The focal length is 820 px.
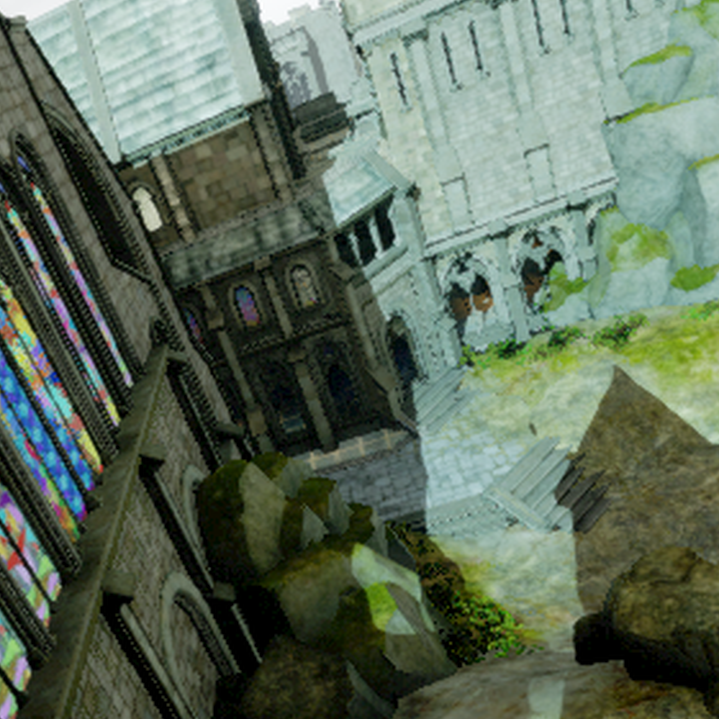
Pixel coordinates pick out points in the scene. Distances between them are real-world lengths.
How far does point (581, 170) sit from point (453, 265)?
611cm

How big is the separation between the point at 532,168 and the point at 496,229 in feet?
8.80

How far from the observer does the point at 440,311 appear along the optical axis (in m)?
39.0

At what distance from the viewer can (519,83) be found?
36364 mm

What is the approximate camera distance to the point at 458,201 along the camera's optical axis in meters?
37.4

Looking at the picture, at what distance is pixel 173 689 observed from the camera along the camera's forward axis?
15.4 meters

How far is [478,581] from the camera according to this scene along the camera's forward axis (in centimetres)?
2792

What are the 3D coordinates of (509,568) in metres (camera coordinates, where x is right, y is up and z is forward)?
(4.82, -7.14, 28.47)

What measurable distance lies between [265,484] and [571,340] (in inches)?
767

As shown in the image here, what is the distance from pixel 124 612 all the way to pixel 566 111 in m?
29.4

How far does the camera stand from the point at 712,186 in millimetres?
35766

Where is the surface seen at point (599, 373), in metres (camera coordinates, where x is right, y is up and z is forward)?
(9.03, -0.84, 35.31)

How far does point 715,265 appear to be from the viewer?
122 feet

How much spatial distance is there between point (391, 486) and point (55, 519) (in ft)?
69.2

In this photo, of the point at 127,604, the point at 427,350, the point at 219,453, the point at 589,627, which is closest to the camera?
the point at 127,604

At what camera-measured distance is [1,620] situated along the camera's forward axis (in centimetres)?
1149

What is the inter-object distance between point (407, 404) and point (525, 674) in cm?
1937

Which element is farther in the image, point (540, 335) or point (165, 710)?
point (540, 335)

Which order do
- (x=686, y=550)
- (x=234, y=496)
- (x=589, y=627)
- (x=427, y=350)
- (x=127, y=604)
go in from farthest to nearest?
(x=427, y=350) → (x=234, y=496) → (x=589, y=627) → (x=686, y=550) → (x=127, y=604)

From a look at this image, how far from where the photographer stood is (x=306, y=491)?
81.8 ft

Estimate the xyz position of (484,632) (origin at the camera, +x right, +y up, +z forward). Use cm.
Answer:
(347, -801, 2423)

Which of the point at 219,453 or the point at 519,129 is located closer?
the point at 219,453

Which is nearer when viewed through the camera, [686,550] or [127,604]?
[127,604]
